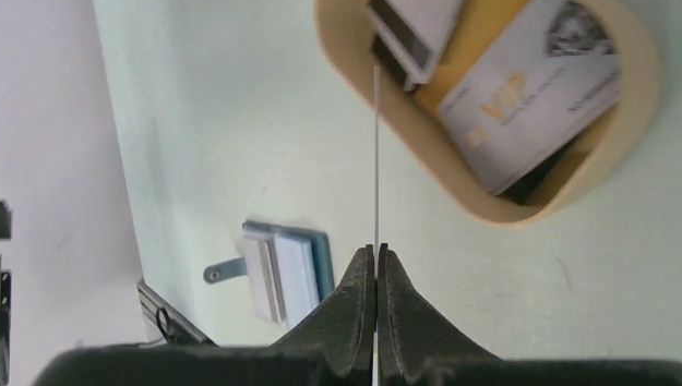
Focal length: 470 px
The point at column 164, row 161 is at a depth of 71.4 centimeters.
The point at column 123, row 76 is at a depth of 80.2 centimeters.
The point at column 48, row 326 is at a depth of 94.6 centimeters.
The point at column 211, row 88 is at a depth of 53.1 centimeters.
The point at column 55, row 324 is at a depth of 95.3 centimeters.
